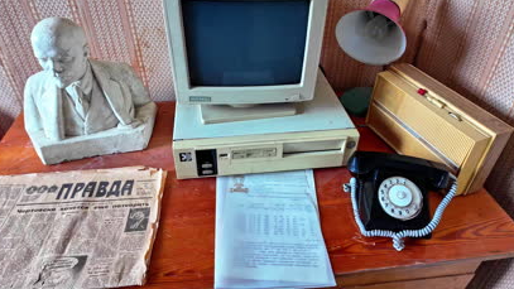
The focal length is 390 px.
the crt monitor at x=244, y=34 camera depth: 80.7 centimetres
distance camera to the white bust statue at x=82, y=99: 85.1 centimetres
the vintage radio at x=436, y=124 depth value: 81.9 centimetres
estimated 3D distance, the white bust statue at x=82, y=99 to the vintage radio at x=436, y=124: 76.2 centimetres
